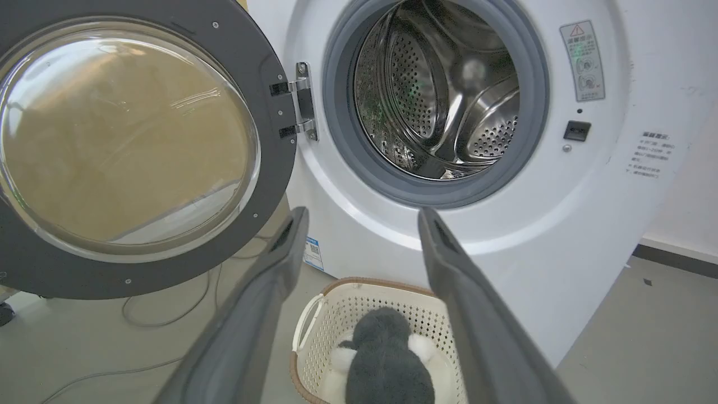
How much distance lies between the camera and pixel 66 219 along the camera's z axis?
0.316m

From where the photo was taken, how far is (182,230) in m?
0.394

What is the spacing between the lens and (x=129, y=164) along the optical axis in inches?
13.18

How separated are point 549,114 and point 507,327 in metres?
0.342

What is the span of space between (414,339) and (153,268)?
465 millimetres

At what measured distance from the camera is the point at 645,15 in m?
0.223

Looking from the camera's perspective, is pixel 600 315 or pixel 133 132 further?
pixel 600 315

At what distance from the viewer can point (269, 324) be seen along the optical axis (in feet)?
0.238

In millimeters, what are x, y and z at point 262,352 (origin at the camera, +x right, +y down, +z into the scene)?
(-24, 38, 68)

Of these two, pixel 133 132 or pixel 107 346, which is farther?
pixel 107 346

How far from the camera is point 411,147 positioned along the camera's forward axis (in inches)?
32.68

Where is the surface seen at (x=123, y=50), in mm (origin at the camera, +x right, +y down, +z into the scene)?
(-265, -168, 294)

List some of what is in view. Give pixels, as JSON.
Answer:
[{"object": "thin cable", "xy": [159, 325]}]

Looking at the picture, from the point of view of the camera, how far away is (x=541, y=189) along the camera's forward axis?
36.0 centimetres

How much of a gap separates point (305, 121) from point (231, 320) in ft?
1.603

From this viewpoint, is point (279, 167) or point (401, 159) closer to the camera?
point (279, 167)

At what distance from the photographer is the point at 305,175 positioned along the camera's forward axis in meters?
0.589

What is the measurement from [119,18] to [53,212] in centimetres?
23.8
